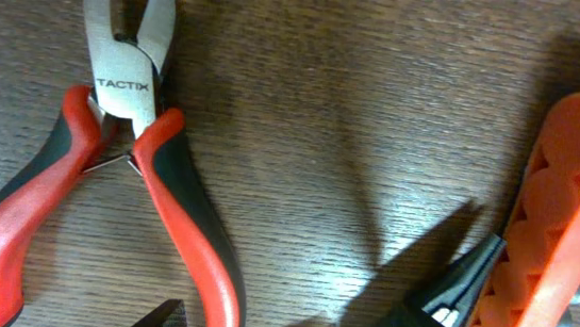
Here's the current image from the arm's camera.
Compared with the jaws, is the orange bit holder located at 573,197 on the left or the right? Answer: right
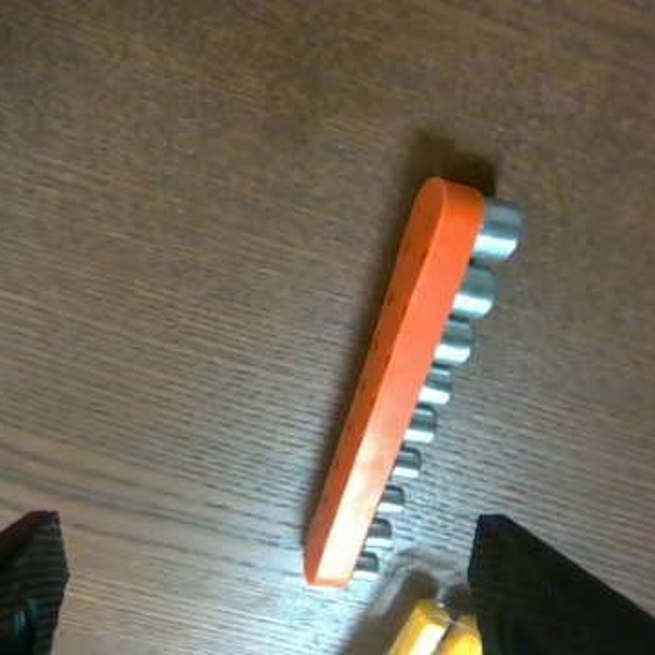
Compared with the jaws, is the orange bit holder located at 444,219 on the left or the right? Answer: right
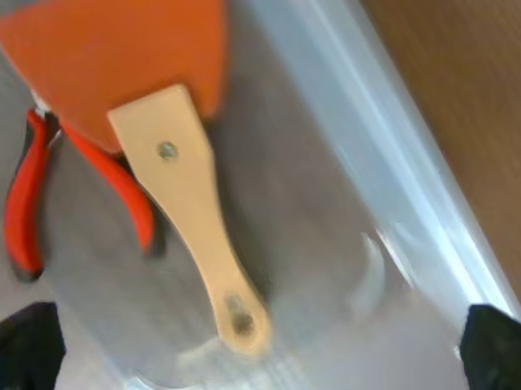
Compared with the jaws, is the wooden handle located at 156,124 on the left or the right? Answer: left
